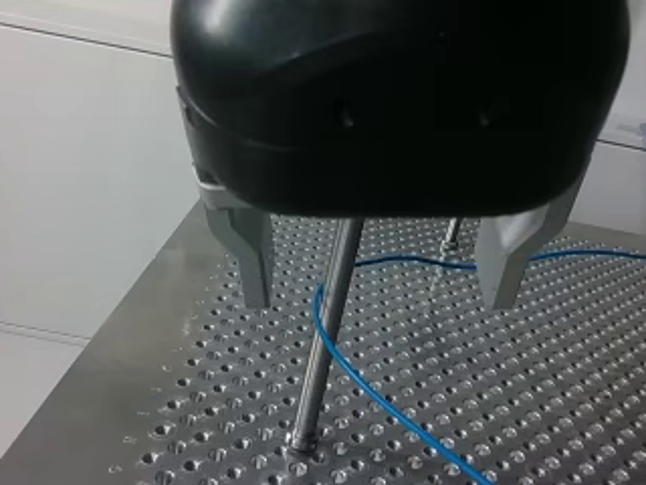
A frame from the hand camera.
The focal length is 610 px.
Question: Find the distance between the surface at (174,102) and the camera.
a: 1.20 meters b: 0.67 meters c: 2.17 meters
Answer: a

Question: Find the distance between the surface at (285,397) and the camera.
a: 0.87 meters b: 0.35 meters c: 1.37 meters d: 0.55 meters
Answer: b

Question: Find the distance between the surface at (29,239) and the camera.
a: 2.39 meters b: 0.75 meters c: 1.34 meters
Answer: c

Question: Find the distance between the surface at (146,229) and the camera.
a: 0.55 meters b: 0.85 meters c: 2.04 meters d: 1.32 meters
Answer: d

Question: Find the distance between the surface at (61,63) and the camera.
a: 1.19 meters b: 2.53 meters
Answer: a

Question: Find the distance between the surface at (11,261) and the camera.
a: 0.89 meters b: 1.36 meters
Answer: b

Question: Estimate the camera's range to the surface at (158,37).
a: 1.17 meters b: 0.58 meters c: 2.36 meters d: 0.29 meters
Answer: a

